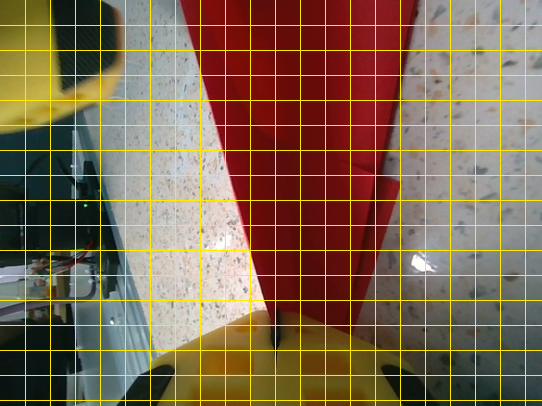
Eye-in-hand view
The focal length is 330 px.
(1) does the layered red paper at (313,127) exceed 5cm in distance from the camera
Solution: Yes
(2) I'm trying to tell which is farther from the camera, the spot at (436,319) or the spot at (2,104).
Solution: The spot at (2,104)
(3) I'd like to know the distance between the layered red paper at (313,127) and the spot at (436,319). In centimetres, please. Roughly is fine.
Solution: About 6cm
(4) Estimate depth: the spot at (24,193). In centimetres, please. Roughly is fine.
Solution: About 36cm
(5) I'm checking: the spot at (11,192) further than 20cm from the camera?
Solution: Yes
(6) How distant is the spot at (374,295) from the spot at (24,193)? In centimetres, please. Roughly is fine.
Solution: About 41cm
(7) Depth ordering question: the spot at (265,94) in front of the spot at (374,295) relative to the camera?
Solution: No
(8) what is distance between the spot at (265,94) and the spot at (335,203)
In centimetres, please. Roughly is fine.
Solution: About 4cm
